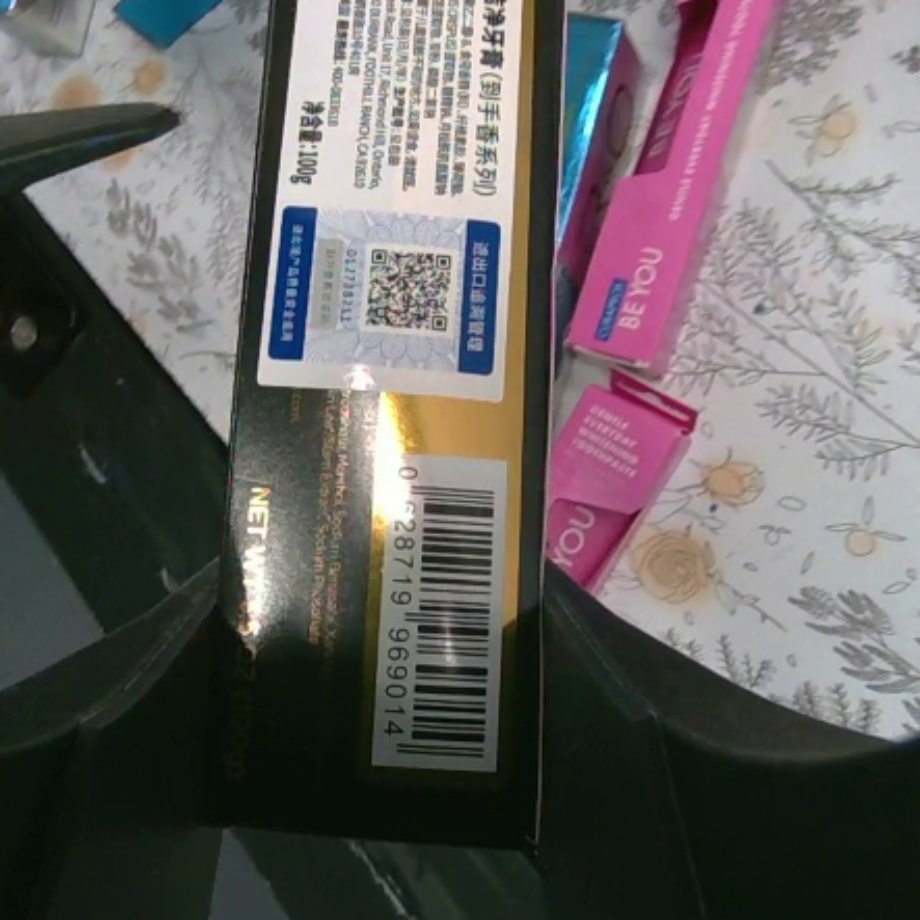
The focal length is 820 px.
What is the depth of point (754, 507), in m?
0.30
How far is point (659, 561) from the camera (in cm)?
31.4
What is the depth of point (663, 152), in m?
0.28
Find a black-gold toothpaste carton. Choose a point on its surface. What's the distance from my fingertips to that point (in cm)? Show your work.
Where the fingertips would meet: at (381, 564), depth ≈ 14.9 cm
Black-gold toothpaste carton: at (376, 698), depth ≈ 10.9 cm
Ahead = object depth − fingertip depth = 10.9 − 14.9 = -4.0 cm
Right of the fingertips ≈ 0.0 cm
Down from the fingertips ≈ 1.3 cm
Distance = √(ahead² + right² + down²) = √((-4.0)² + 0.0² + 1.3²) = 4.2 cm
